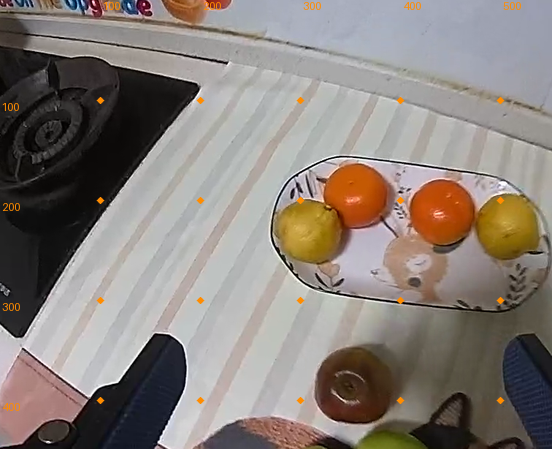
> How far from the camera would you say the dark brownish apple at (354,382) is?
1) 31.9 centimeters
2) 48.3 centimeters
1) 31.9 centimeters
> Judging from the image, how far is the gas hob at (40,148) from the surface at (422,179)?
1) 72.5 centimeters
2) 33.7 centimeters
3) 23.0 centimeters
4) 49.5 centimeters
4) 49.5 centimeters
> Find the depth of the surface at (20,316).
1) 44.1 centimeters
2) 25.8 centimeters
1) 44.1 centimeters
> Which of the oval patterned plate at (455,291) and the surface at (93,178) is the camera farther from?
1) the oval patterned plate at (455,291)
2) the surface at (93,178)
2) the surface at (93,178)
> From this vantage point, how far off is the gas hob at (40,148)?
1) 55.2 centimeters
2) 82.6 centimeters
1) 55.2 centimeters
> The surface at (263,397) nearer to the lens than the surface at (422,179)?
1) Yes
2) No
1) Yes
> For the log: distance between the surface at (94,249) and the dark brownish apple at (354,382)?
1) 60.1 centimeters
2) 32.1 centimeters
2) 32.1 centimeters
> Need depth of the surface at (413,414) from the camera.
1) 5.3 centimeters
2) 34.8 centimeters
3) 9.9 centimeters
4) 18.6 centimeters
2) 34.8 centimeters
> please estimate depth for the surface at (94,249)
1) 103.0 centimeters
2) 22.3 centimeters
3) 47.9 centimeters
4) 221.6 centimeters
3) 47.9 centimeters
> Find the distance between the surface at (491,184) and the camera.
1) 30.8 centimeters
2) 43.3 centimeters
2) 43.3 centimeters
